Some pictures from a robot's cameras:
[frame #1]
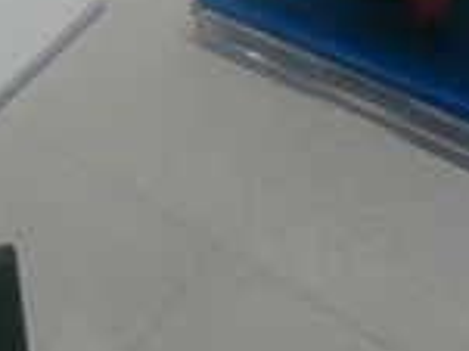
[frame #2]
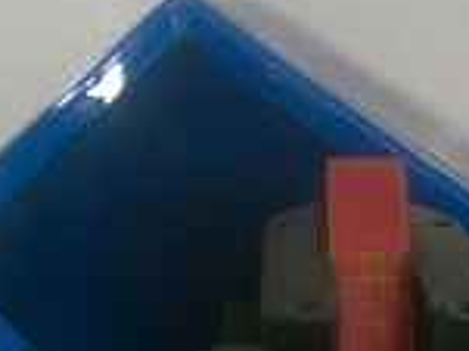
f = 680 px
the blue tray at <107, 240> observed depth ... 13.1 cm
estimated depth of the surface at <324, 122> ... 13.5 cm
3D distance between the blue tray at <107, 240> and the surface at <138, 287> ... 1.1 cm
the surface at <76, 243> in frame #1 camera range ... 20.7 cm
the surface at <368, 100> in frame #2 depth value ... 15.5 cm
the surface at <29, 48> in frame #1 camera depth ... 25.3 cm
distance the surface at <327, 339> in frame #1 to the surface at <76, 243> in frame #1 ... 8.2 cm
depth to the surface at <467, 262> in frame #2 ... 8.4 cm
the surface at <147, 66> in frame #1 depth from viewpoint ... 24.2 cm
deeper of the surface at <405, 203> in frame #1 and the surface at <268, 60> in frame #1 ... the surface at <268, 60> in frame #1
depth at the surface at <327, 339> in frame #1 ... 17.5 cm
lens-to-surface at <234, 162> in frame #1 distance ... 21.2 cm
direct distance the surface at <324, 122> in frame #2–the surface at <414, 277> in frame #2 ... 5.6 cm
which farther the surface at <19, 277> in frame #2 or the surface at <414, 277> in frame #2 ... the surface at <19, 277> in frame #2
